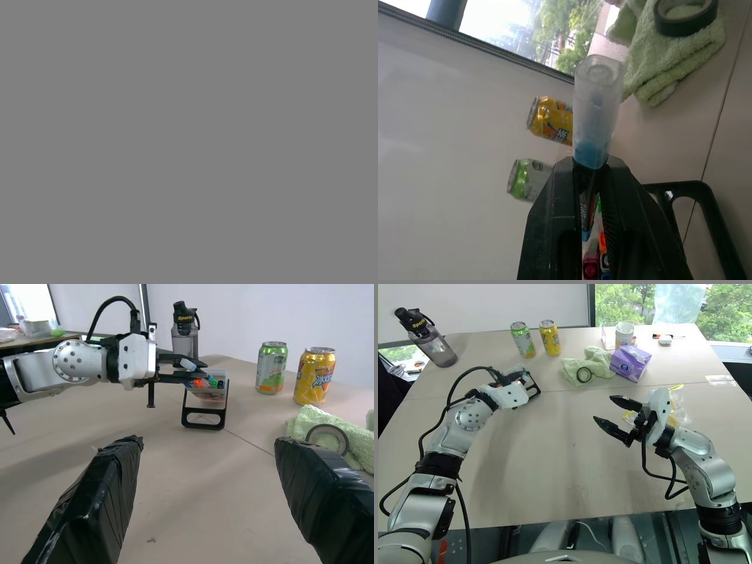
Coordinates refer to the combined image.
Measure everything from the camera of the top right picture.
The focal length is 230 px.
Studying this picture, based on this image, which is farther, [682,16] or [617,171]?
[682,16]

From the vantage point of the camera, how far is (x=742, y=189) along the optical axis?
13.0 centimetres

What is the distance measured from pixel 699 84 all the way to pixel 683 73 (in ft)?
0.073

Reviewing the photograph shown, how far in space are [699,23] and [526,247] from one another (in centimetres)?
20.9

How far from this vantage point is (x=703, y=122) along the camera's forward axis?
174 millimetres

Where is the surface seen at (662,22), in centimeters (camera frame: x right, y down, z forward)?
(8.4, -10.3, 19.7)

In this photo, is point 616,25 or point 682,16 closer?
point 682,16

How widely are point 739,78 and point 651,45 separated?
79 mm

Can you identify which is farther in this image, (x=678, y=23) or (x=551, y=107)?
(x=551, y=107)

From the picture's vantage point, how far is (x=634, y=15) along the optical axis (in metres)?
0.279

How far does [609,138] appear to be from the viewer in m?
0.076

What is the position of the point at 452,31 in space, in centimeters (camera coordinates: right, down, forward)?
(-31.5, -30.6, 63.7)

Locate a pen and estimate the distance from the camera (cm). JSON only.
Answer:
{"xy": [594, 111], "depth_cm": 7.0}

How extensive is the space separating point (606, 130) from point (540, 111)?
247mm

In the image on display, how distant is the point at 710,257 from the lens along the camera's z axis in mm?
128

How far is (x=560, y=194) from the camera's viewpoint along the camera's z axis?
69mm

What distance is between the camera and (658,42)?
0.205 metres

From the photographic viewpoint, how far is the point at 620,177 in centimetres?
7.4
